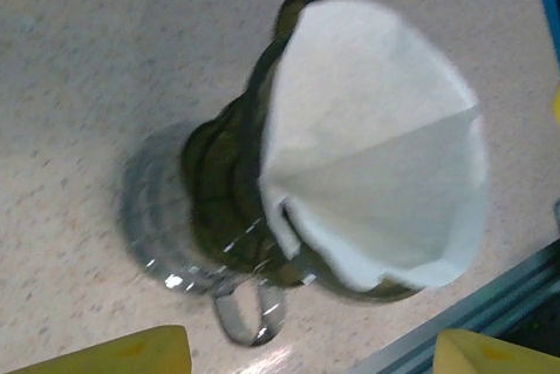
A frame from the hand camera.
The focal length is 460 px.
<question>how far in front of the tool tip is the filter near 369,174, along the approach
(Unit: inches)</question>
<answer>4.0 in</answer>
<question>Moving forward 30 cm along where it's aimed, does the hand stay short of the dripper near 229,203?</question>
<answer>no</answer>
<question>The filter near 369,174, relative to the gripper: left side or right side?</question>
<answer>right</answer>
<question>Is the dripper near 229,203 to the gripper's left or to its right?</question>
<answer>left</answer>
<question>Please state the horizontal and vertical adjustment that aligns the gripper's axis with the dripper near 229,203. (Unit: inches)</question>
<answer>left 1.5 in / down 1.2 in</answer>
